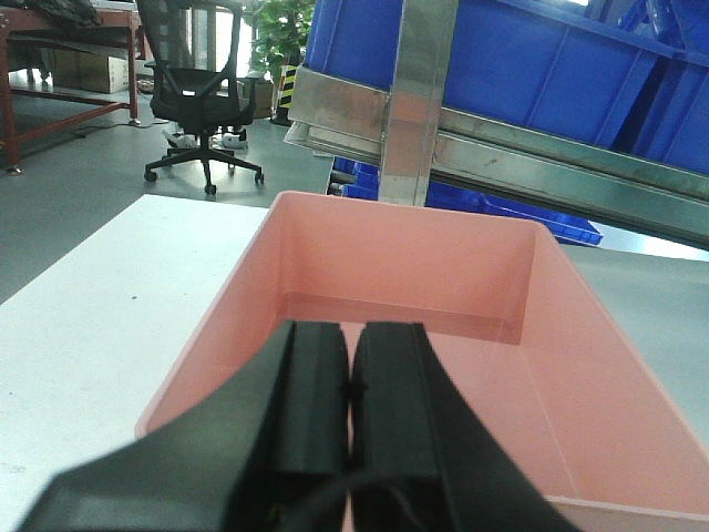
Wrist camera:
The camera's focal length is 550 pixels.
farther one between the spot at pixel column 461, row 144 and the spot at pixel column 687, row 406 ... The spot at pixel column 461, row 144
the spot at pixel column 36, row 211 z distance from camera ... 80.1 inches
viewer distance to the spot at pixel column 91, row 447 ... 13.0 inches
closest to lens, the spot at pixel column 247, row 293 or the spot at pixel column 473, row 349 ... The spot at pixel column 247, row 293
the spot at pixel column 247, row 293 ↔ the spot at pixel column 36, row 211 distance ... 77.4 inches
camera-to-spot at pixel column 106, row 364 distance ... 15.8 inches
